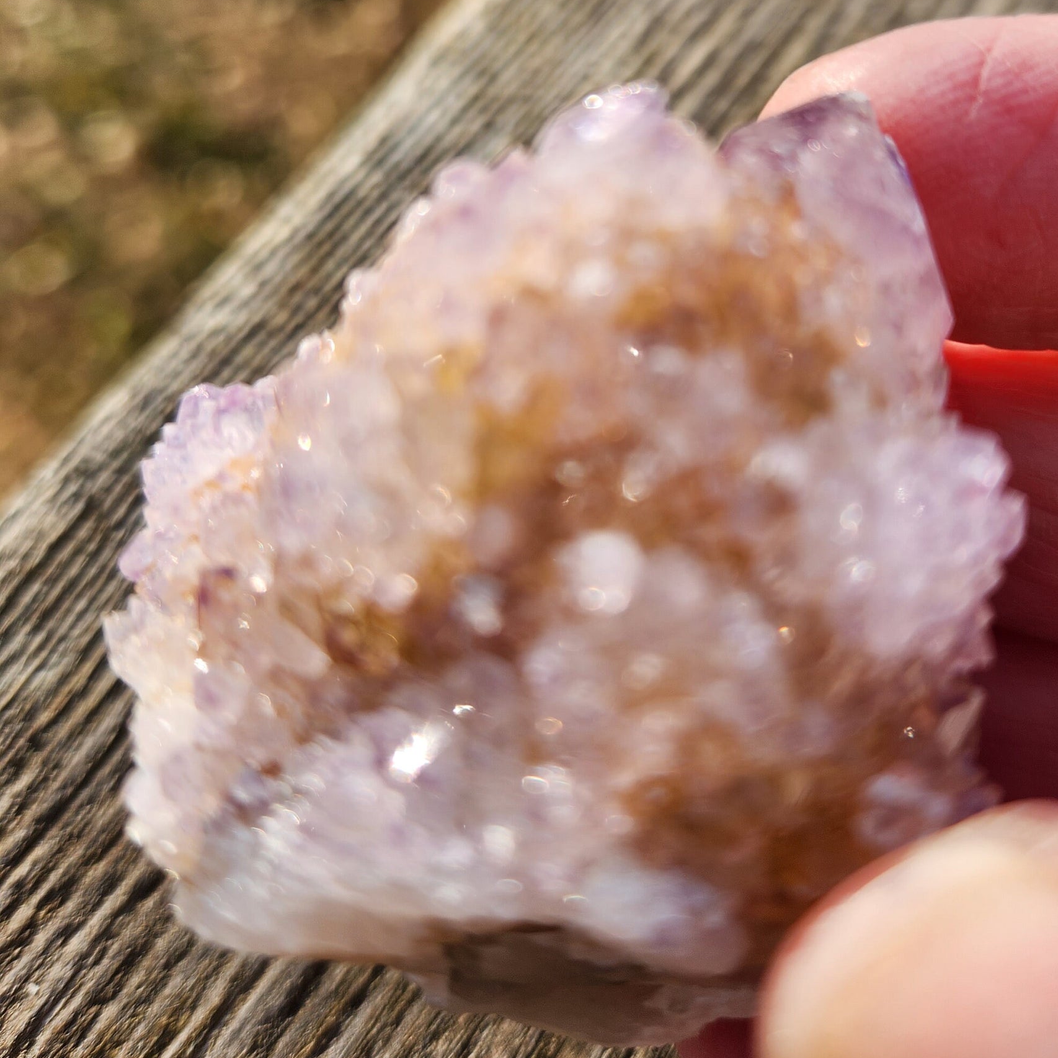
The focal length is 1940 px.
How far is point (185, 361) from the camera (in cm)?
14.7
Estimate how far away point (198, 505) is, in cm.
11.9
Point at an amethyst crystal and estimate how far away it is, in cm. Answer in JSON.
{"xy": [577, 580], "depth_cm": 10.5}
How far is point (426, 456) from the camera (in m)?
0.106
